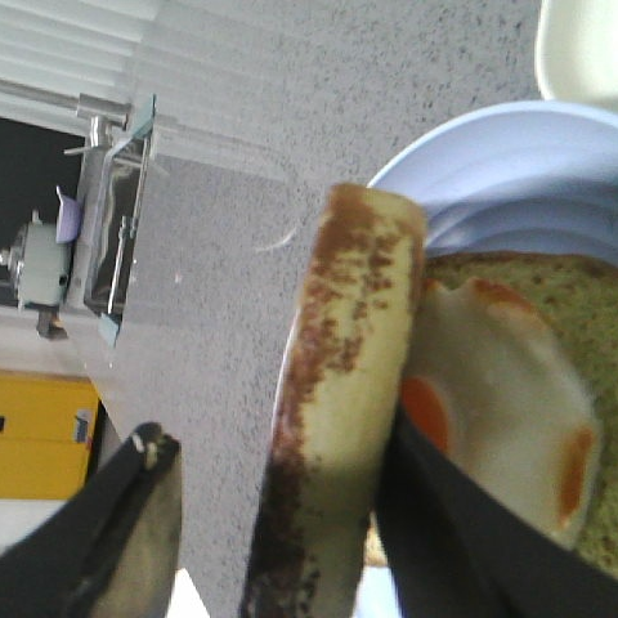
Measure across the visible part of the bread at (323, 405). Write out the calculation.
True size ≈ 1.8 cm
Endpoints: (277, 396), (391, 420)
Size in pixels = √((391 - 277)² + (420 - 396)²) = 116 px
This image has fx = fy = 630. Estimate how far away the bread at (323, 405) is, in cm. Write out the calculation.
Distance = focal length · true size / size in pixels = 630 · 1.8 / 116 = 9.8 cm
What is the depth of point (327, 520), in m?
0.098
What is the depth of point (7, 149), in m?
1.882
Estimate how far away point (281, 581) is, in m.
0.099
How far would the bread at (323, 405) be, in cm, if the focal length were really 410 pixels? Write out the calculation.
Distance = focal length · true size / size in pixels = 410 · 1.8 / 116 = 6.4 cm
